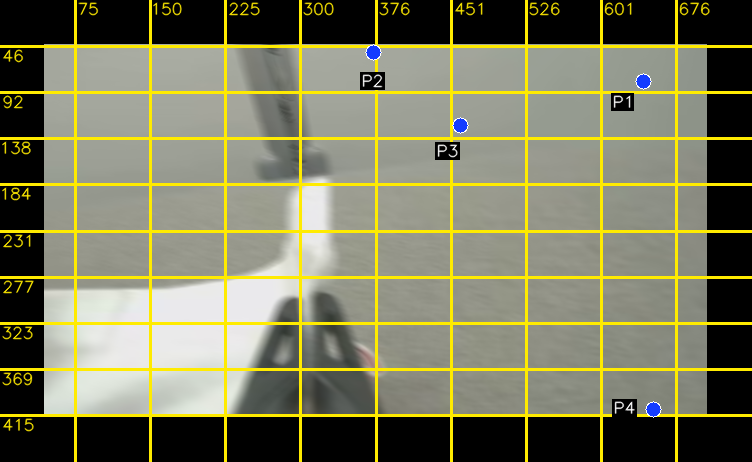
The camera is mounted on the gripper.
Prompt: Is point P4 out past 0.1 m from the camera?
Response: yes

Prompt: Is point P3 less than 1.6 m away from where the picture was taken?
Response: yes

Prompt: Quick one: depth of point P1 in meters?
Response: around 0.605 m

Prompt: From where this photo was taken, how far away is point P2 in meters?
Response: around 0.579 m

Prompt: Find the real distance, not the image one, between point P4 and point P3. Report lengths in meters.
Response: around 0.498 m

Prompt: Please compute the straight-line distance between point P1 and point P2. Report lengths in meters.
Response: around 0.347 m

